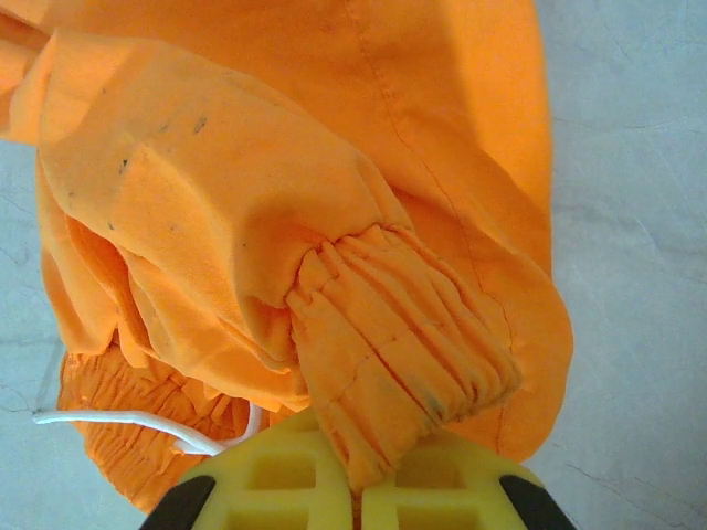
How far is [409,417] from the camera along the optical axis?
66mm

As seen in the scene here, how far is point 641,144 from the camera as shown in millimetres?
195

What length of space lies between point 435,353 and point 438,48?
0.537 ft

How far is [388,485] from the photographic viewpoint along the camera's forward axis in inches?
2.40

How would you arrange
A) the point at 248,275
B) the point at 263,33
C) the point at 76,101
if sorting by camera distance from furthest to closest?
the point at 263,33, the point at 76,101, the point at 248,275

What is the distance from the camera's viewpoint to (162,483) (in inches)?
6.02

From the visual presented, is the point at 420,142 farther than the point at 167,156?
Yes

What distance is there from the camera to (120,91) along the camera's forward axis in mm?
104

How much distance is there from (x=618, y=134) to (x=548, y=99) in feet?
0.114

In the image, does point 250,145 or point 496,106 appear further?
point 496,106

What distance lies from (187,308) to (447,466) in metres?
0.065

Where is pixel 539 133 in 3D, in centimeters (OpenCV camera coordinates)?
(8.6, -6.0, 19.3)

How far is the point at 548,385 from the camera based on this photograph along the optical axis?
0.176 metres

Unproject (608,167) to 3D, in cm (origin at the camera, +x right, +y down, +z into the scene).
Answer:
(11.9, -4.5, 19.6)

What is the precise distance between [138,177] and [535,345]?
0.509 ft

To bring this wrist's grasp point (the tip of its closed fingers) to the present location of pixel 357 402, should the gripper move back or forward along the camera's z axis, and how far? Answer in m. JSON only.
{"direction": "back", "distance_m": 0.026}

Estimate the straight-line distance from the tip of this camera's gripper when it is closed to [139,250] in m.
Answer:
0.061

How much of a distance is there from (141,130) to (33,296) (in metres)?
0.188

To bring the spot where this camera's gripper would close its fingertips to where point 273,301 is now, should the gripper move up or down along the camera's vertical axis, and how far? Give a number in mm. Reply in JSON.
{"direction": "up", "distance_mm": 29}

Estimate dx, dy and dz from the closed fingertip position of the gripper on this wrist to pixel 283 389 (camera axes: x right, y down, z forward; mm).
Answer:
(-16, -7, 5)

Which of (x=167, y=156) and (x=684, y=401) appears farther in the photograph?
(x=684, y=401)

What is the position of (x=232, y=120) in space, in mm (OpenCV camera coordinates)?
(-25, -31, 92)

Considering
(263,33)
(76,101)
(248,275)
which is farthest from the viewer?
(263,33)

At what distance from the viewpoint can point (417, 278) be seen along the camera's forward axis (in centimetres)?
7.7

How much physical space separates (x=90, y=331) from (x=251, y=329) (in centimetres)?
10.4

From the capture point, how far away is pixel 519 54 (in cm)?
19.2

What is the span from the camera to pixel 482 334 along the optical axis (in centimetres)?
7.5
